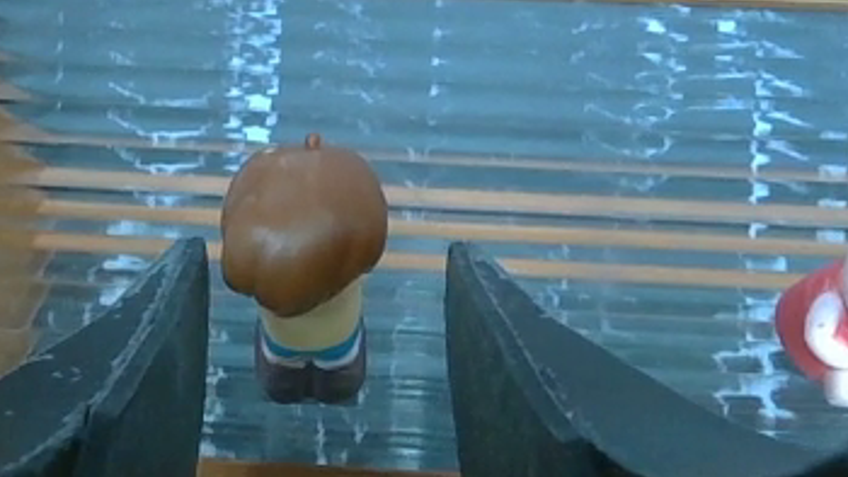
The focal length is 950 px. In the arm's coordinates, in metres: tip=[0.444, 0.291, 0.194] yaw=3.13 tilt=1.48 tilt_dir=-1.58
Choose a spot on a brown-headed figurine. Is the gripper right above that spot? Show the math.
Brown-headed figurine: pixel (306, 211)
Going straight down, the gripper lands at: (327, 267)
Error right in the picture ≈ -0.001 m
Error up in the picture ≈ -0.005 m (as if seen from straight overhead; perspective puts the point's pixel above the landing spot)
Picture right, in the arm's axes = (cos(yaw), sin(yaw)) = (cos(3.13), sin(3.13)) = (-1.000, 0.012)
Picture up, in the arm's axes = (-sin(yaw), cos(yaw)) = (-0.012, -1.000)
Move = error right * picture right + error up * picture up = -0.001 * (-1.000, 0.012) + (-0.005) * (-0.012, -1.000) = (0.001, 0.005) m
Goal = tip + move = (0.444, 0.291) + (0.001, 0.005) = (0.445, 0.296) m
Length of the move = sqrt(0.001^2 + 0.005^2) = 0.005 m
Lined up (within 0.02 m)? 0.005 < 0.02, so yes
